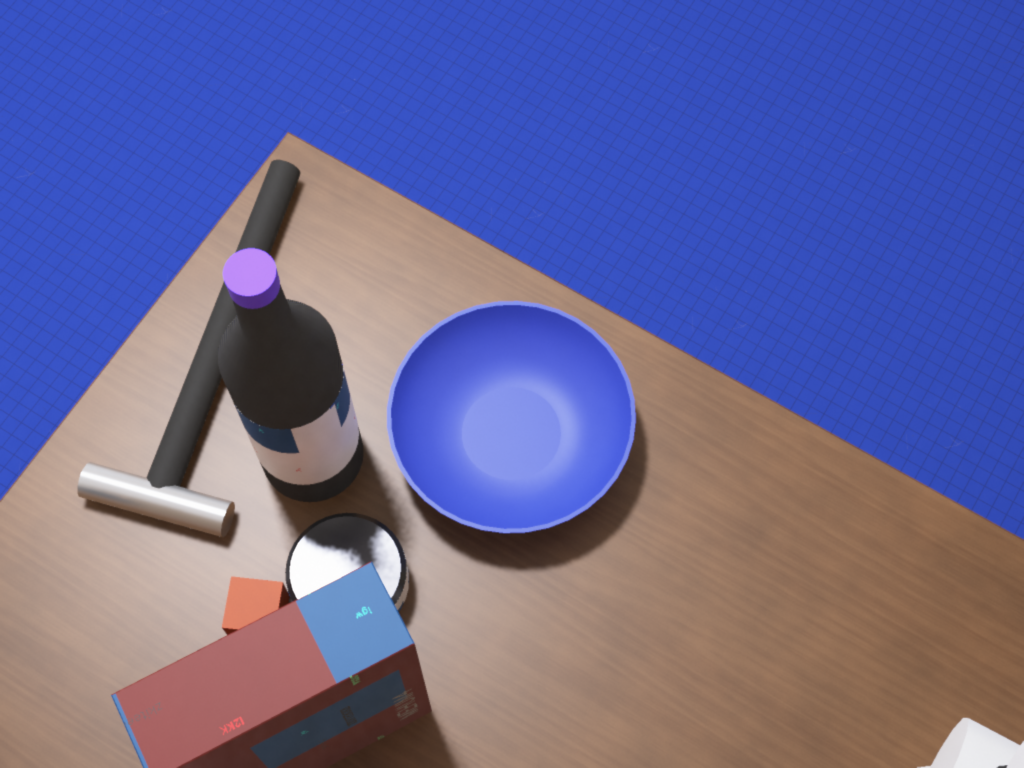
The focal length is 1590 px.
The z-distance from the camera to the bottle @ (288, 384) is 982 mm.
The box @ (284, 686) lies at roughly 911 mm from the camera.
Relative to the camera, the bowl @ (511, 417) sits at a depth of 1187 mm.
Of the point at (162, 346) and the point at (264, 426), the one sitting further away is the point at (162, 346).
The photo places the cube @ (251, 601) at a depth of 1101 mm.
